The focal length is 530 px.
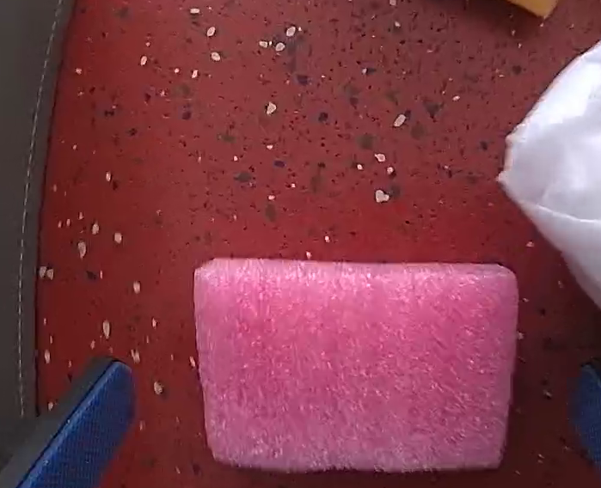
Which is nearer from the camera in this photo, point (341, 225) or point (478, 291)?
point (478, 291)

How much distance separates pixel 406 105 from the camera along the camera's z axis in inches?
5.36

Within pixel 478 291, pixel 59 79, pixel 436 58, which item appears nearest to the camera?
pixel 478 291

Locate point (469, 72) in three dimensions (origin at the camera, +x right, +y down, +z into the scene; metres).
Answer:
(0.045, -0.046, 0.133)

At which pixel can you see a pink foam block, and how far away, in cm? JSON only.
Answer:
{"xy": [354, 363], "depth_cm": 10.6}

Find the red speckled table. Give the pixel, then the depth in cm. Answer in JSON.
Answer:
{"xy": [217, 67], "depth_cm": 14.5}

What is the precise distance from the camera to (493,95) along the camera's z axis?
132mm

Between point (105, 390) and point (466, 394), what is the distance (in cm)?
7.6

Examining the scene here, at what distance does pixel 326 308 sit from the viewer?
10.7 cm

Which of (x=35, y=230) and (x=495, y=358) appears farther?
(x=35, y=230)

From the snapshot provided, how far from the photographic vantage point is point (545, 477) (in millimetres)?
133

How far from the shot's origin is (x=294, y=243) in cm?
14.3

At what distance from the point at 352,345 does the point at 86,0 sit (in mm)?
137

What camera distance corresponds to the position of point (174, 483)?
0.499 ft

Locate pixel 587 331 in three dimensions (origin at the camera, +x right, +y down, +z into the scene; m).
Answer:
(0.078, 0.025, 0.130)

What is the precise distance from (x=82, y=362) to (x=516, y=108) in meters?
0.149

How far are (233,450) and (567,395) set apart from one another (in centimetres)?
9.2

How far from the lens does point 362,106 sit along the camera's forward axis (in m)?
0.138

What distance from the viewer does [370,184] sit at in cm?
13.9
